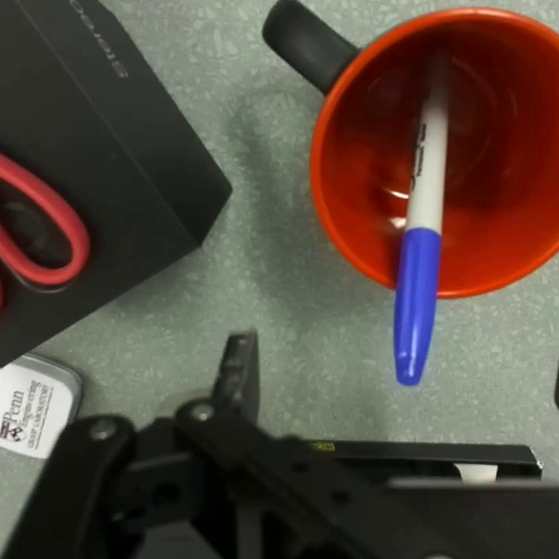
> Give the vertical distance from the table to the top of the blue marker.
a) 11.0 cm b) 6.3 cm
a
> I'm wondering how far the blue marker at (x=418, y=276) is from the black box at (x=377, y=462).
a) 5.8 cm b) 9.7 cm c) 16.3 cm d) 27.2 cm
c
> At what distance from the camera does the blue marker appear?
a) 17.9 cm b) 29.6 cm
a
